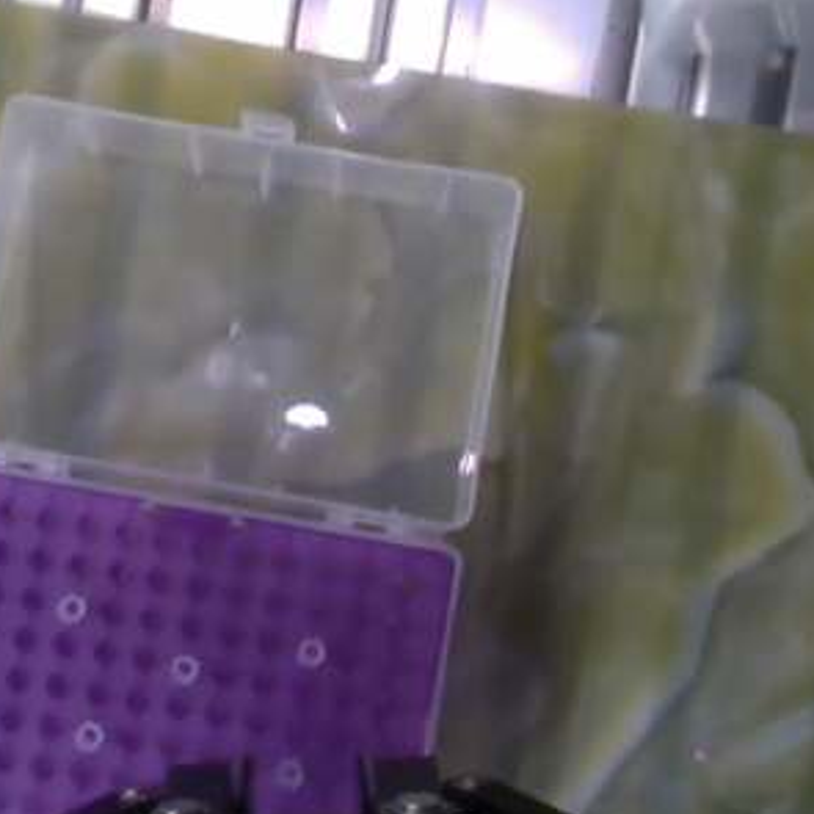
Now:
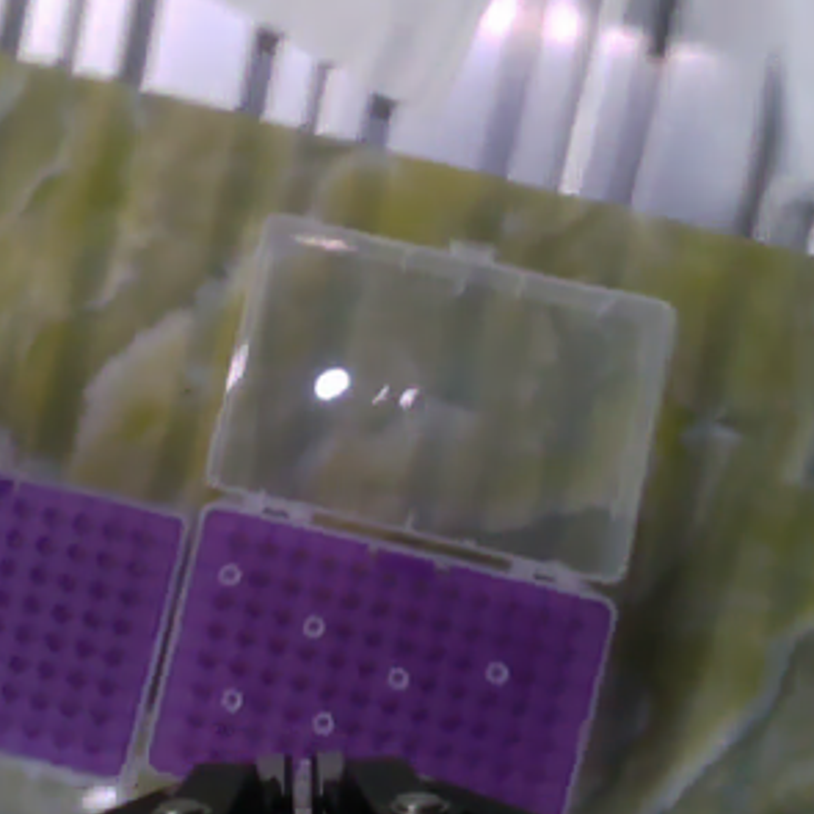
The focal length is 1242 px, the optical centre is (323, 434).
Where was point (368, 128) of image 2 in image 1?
[142, 3]
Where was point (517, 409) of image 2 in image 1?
[345, 331]
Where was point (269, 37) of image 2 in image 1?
out of view
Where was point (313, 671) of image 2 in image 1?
[75, 669]
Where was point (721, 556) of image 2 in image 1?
[614, 492]
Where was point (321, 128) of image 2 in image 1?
[85, 6]
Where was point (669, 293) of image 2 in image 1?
[514, 171]
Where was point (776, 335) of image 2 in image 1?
[655, 213]
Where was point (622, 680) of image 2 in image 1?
[506, 659]
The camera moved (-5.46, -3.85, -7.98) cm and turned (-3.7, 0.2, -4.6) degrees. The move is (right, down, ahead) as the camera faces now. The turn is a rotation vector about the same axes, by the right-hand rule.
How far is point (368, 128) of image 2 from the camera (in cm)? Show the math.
Match in image 1: (142, 3)
Lens distortion: small
With the camera's turn undone = (142, 3) rotated by (3.7, -0.2, 4.6) degrees = (172, -103)
Disparity in y = -103 - 128 = -231 px
Pixels from centre = -103 - 434 = -537 px
Depth = (focal length · move down - pixels from centre · move ahead) / disparity = (1242 · (-3.85) - (-537) · (-7.98)) / (-231) = (-4781.7 - 4285.26) / (-231) = -9066.96 / (-231) = 39.3 cm
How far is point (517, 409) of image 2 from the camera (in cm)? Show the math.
Match in image 1: (345, 331)
Lens distortion: small
With the camera's turn undone = (345, 331) rotated by (3.7, -0.2, 4.6) degrees = (352, 252)
Disparity in x = 352 - 517 = -165 px
Pixels from centre = 352 - 323 = 29 px
Depth = (focal length · move right - pixels from centre · move ahead) / disparity = (1242 · (-5.46) - 29 · (-7.98)) / (-165) = (-6781.32 - (-231.42)) / (-165) = -6549.9 / (-165) = 39.7 cm
